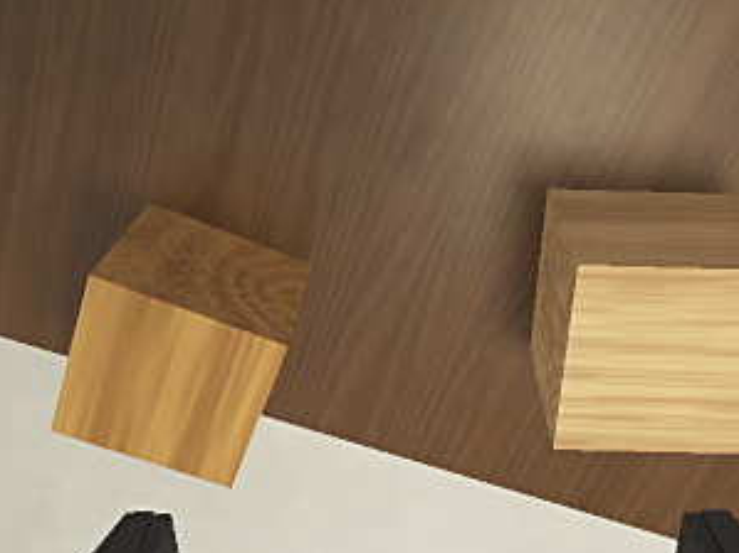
Query: Which is closer: the point at (404, 386), the point at (260, 396)?
Result: the point at (260, 396)
Query: delta depth the point at (21, 462) vs the cube located at (658, 322)? Roughly is fine. Spell it out.
Result: nine centimetres
Query: Let me check the distance from the cube located at (658, 322) to the point at (327, 257). Roughly is fine. Spell it out.
Result: nine centimetres
Query: Given 20 centimetres, is the point at (310, 440) nearer the camera than that? Yes or no?
Result: no
Query: Camera-to-point at (381, 317) range? Roughly is fine. Spell it out.
Result: twenty-three centimetres
Query: What is the distance between the camera and the point at (327, 257)? Roughly is fine. Spell it out.
Result: twenty-three centimetres
